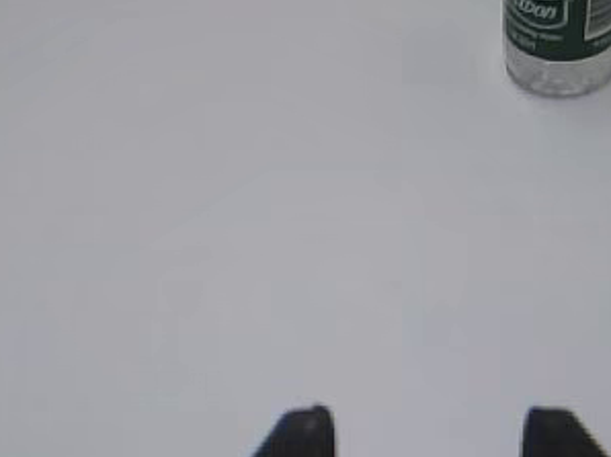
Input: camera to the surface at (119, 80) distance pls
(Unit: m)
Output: ~0.548 meters.
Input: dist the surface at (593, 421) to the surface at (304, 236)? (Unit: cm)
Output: ~15.3 centimeters.
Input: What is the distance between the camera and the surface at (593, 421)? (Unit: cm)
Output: ~37.6 centimeters.
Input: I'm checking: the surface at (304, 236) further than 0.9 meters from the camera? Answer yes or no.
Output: No.
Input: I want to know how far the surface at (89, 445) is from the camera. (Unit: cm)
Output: ~40.3 centimeters.
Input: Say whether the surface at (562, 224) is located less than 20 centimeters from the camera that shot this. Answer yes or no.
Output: No.
